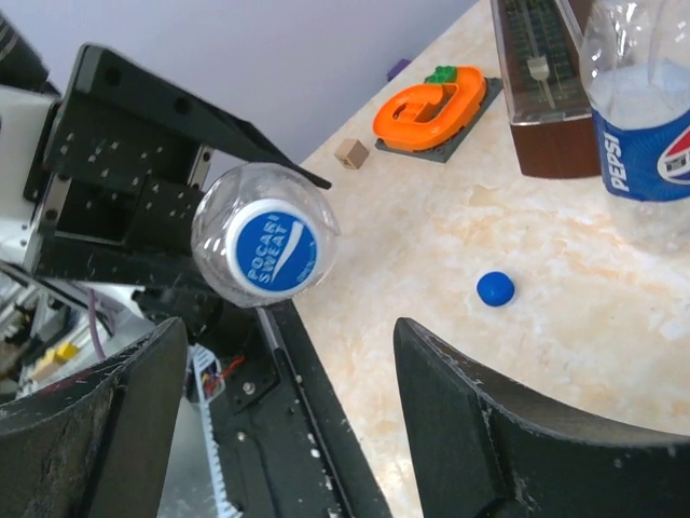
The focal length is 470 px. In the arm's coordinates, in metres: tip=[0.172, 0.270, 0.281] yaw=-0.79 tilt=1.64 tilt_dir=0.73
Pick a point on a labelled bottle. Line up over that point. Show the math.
Labelled bottle: pixel (266, 232)
Going straight down, the gripper lands at: (290, 326)
Error right in the image ≈ 0.010 m (measured in the arm's xy plane; from this camera angle, the point appears left of the landing spot)
Error up in the image ≈ 0.014 m
Image right, in the arm's axes = (cos(yaw), sin(yaw)) = (cos(-0.79), sin(-0.79)) = (0.704, -0.710)
Image up, in the arm's axes = (-sin(yaw), cos(yaw)) = (0.710, 0.704)
Move = error right * image right + error up * image up = 0.010 * (0.704, -0.710) + 0.014 * (0.710, 0.704) = (0.017, 0.003) m
Target = tip + move = (0.172, 0.270) + (0.017, 0.003) = (0.189, 0.273) m
Length of the move = sqrt(0.017^2 + 0.003^2) = 0.017 m
Lined up before moving (within 0.02 m)? 0.017 < 0.02, so yes
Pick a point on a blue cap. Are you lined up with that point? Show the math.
Blue cap: pixel (495, 285)
Going straight down, the gripper lands at: (290, 326)
Error right in the image ≈ 0.039 m
Error up in the image ≈ 0.181 m
Image right, in the arm's axes = (cos(yaw), sin(yaw)) = (cos(-0.79), sin(-0.79)) = (0.704, -0.710)
Image up, in the arm's axes = (-sin(yaw), cos(yaw)) = (0.710, 0.704)
Move = error right * image right + error up * image up = 0.039 * (0.704, -0.710) + 0.181 * (0.710, 0.704) = (0.156, 0.100) m
Target = tip + move = (0.172, 0.270) + (0.156, 0.100) = (0.328, 0.370) m
Length of the move = sqrt(0.156^2 + 0.100^2) = 0.185 m
Lined up (within 0.02 m)? 0.185 >= 0.02, so no
